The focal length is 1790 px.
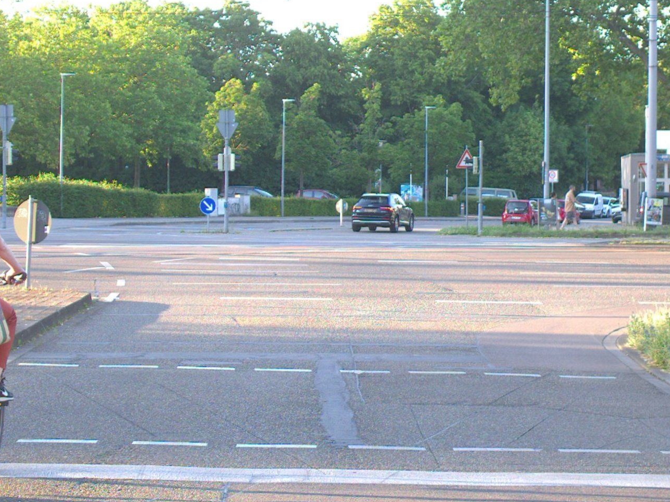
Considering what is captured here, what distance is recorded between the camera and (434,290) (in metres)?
27.1

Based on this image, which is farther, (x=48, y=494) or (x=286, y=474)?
(x=286, y=474)

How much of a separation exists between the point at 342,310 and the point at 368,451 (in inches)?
479

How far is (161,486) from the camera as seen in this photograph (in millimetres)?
9758

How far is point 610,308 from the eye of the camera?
2484 cm

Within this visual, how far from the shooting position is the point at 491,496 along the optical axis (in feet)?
31.7

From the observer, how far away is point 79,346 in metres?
17.7

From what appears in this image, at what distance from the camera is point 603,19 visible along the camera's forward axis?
63783 millimetres

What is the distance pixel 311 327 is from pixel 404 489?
1067 cm

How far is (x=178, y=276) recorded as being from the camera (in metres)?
29.6

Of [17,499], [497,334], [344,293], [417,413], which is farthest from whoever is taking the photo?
[344,293]

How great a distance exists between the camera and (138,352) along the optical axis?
1726 cm

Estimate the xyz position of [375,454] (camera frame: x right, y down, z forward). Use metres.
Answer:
(0.26, 1.26, 11.26)

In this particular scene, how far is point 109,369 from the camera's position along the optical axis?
15.8 m

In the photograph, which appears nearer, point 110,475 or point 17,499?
point 17,499

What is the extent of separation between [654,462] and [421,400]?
3.23 metres

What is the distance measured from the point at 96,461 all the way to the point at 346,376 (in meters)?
5.33

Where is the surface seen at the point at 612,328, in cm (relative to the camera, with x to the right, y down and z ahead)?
(329, 92, 2125)

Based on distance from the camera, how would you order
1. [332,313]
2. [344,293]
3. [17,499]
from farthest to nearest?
[344,293] → [332,313] → [17,499]

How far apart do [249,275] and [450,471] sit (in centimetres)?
1947

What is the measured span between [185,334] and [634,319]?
21.4 feet

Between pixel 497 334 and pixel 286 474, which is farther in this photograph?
pixel 497 334

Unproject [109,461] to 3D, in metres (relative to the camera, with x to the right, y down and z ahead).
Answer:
(-1.34, 1.25, 10.70)
